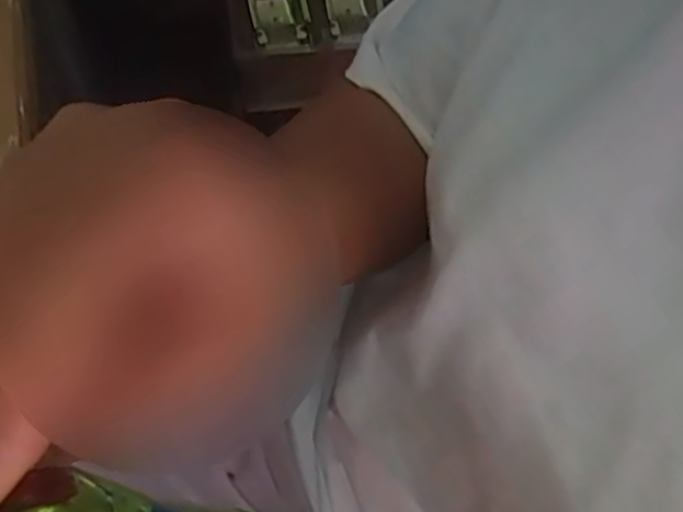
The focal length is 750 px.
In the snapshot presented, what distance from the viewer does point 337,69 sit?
65.5 centimetres

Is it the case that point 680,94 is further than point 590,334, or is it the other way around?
point 590,334

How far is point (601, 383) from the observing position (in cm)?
22.9

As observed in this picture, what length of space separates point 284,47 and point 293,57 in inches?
1.76

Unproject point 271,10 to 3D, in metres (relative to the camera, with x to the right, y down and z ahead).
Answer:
(-0.066, -0.230, 0.689)

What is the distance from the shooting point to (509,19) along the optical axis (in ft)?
0.849

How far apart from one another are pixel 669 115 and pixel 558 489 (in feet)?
0.384

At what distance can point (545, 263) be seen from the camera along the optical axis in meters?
0.236

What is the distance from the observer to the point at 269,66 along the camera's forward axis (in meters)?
0.627

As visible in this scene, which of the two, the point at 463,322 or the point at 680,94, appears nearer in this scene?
the point at 680,94

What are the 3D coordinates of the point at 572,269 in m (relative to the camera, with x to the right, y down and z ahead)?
(0.069, 0.004, 0.231)

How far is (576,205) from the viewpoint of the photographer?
0.738 feet

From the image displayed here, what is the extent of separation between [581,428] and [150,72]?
99.7 cm

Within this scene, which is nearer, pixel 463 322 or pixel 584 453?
pixel 584 453

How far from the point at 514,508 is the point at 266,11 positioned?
0.549 metres

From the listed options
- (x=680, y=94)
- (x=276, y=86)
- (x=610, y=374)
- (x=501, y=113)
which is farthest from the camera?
(x=276, y=86)

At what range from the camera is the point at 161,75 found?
3.703ft

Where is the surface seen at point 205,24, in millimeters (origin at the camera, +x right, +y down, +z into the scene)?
(-208, -354, 1122)

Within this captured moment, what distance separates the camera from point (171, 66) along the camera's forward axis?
3.722 feet

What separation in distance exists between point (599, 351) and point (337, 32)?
1.703ft

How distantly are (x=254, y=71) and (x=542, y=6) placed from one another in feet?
1.358

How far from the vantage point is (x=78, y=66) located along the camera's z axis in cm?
98.2

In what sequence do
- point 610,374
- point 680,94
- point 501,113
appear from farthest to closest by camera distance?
point 501,113 → point 610,374 → point 680,94
